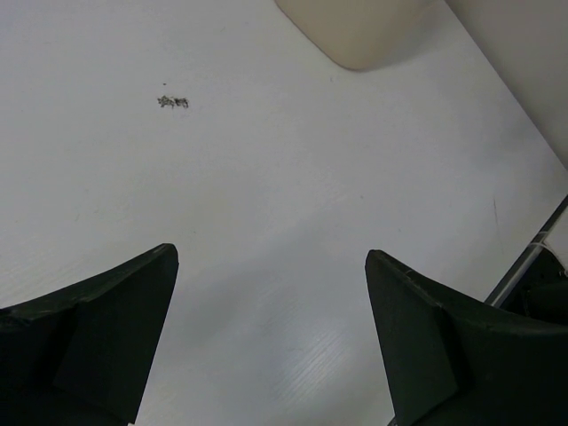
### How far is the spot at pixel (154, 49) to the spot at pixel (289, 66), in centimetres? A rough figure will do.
16 cm

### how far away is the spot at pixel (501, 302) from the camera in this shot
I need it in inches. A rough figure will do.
17 in

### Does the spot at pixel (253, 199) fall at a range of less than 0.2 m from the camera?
No

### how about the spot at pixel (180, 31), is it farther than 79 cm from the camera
No

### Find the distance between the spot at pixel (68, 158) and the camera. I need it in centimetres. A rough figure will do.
30 cm

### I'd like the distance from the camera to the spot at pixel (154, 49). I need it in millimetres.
363 mm

